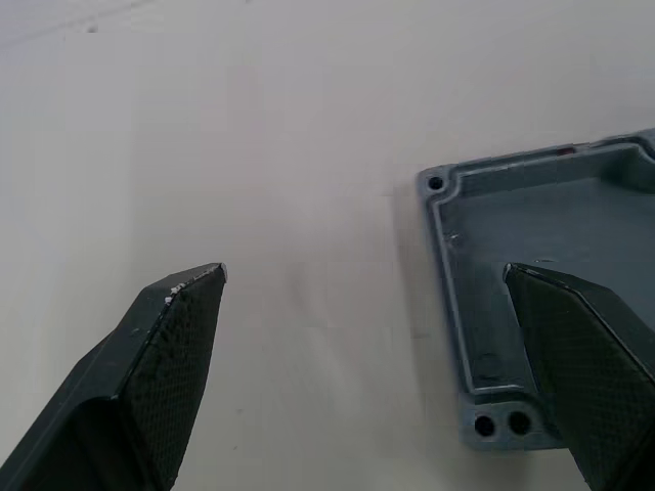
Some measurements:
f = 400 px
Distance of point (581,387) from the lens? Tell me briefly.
Point (581,387) sits 7.0 centimeters from the camera.
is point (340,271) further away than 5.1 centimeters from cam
yes
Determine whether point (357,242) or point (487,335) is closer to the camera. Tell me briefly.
From the camera's viewpoint, the closer of point (357,242) and point (487,335) is point (487,335).
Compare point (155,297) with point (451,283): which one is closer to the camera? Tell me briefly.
Of point (155,297) and point (451,283), the shallower in depth is point (155,297).
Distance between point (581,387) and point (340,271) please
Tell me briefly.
As the crow flies, point (581,387) to point (340,271) is 7.1 centimeters.
